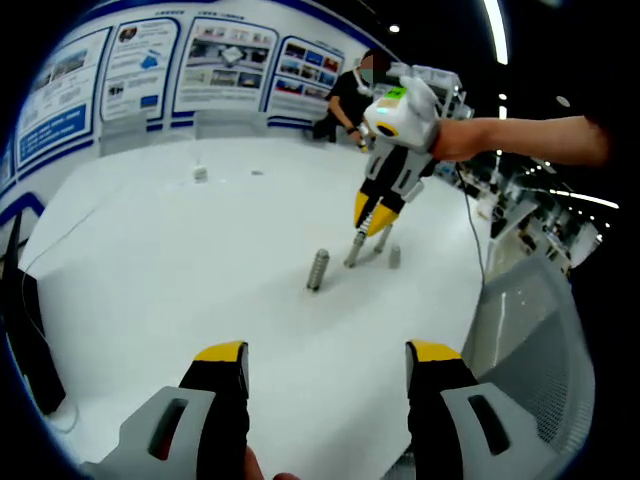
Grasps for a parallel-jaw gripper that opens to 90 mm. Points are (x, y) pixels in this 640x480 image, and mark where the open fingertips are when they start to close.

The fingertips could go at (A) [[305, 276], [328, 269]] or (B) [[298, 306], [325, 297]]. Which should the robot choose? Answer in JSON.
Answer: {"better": "A", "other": "misses"}

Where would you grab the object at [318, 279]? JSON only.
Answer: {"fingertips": [[301, 273], [332, 272]]}

